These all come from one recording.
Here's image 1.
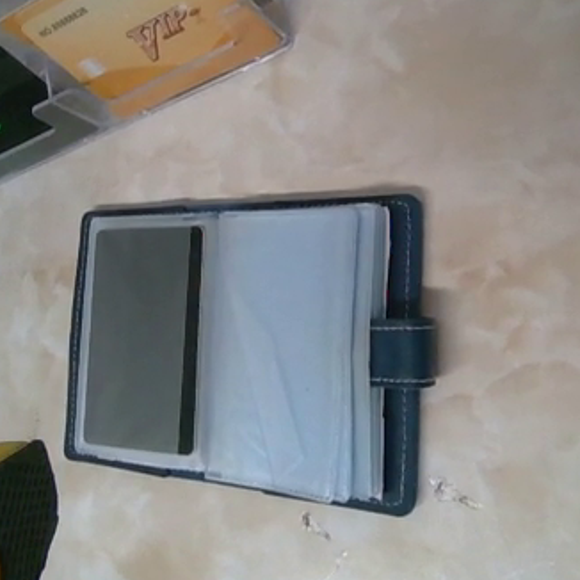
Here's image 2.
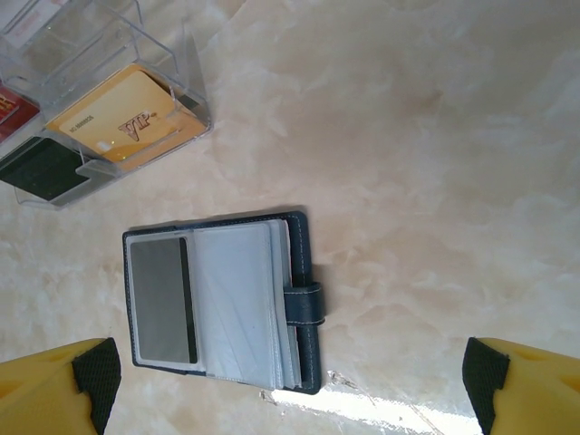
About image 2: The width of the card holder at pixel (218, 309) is 4 inches.
